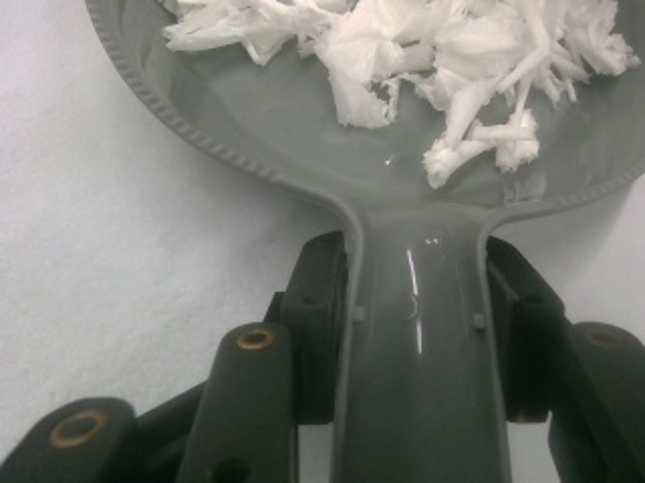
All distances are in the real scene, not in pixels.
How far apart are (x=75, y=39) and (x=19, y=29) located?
1.7 cm

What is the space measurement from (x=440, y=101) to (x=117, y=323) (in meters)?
0.106

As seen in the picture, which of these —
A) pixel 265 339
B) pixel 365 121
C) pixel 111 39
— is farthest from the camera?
pixel 365 121

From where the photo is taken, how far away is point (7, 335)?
113 millimetres

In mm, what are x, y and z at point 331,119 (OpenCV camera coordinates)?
(3, -36, 128)

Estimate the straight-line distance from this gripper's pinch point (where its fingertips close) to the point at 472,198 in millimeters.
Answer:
27

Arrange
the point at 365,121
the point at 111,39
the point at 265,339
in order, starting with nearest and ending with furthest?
the point at 265,339 < the point at 111,39 < the point at 365,121

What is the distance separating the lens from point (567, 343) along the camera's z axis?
65mm

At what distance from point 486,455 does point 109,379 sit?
89mm

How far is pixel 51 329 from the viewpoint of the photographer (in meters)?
0.113

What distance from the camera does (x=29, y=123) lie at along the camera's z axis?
0.133 meters

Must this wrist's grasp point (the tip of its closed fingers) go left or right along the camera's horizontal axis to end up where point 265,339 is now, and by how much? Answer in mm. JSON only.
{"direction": "left", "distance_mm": 30}

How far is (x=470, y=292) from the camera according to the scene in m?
0.080

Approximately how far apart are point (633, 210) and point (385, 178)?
8.9 cm

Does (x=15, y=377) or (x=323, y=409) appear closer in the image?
(x=323, y=409)

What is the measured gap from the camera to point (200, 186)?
12.9cm

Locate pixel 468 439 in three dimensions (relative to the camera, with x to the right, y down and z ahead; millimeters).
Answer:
(23, 31, 65)

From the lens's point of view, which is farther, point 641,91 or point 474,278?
point 641,91

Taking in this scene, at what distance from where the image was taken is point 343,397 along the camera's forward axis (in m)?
0.072

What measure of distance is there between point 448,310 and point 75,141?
11.6cm

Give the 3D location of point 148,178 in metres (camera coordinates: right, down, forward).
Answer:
(-0.049, -0.018, 0.129)

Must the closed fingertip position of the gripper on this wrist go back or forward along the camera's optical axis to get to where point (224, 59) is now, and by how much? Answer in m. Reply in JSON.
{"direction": "forward", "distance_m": 0.020}

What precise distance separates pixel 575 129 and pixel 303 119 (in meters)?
0.087

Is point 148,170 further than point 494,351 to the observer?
Yes

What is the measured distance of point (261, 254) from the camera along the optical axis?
12.2 cm

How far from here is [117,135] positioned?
13.3 centimetres

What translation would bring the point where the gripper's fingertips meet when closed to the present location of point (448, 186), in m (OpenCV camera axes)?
(0.013, -0.021, 0.003)
